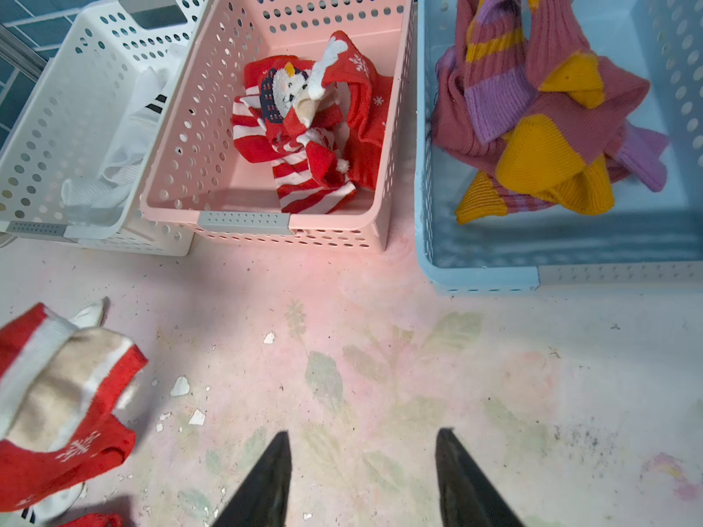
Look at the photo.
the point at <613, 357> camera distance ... 0.21 meters
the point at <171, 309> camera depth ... 0.32 meters
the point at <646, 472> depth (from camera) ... 0.19 meters
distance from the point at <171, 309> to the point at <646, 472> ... 0.42 meters
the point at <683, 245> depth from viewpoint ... 0.23 meters
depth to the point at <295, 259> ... 0.31 meters
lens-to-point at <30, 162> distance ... 0.35 meters
